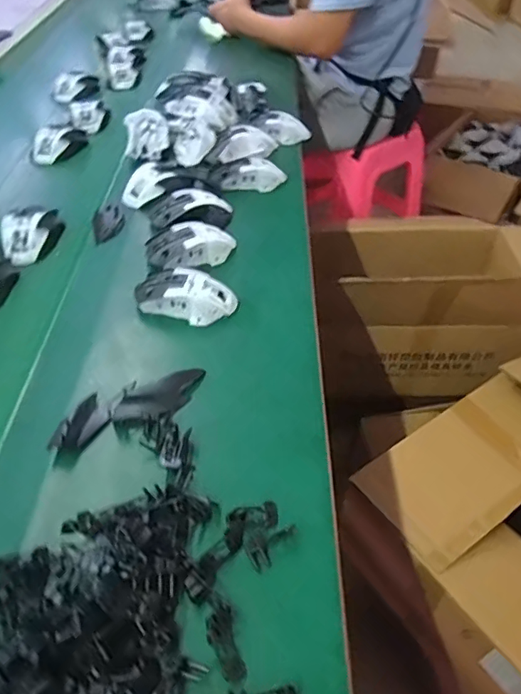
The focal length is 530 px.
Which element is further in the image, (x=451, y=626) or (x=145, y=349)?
(x=451, y=626)

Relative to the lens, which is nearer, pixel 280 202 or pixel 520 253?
pixel 280 202

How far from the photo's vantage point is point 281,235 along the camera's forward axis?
0.72 meters

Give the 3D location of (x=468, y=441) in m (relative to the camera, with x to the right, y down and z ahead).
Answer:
(0.333, 0.151, 0.842)

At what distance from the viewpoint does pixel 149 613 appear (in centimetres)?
36.2

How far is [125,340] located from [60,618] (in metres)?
0.29

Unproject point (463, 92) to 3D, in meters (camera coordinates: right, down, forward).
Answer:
(0.804, -1.007, 2.083)

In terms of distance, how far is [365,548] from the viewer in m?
0.83

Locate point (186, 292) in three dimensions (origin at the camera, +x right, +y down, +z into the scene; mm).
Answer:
(-82, -61, 586)

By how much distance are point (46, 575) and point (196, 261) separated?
0.40 meters

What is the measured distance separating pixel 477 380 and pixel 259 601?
2.807ft

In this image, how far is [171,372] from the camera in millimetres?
538

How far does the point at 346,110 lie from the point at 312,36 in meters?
0.20

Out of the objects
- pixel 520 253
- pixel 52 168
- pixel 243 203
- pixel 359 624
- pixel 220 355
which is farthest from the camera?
pixel 520 253

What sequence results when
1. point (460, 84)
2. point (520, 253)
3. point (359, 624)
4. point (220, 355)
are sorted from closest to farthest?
1. point (220, 355)
2. point (359, 624)
3. point (520, 253)
4. point (460, 84)

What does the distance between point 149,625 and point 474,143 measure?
2060 millimetres

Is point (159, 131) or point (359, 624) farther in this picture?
point (359, 624)

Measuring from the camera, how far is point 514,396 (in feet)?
2.90

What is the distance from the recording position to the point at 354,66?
4.231 feet

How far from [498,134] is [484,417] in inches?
62.29

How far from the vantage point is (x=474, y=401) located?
881 mm

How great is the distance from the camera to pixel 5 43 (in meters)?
1.26

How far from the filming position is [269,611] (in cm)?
39.3
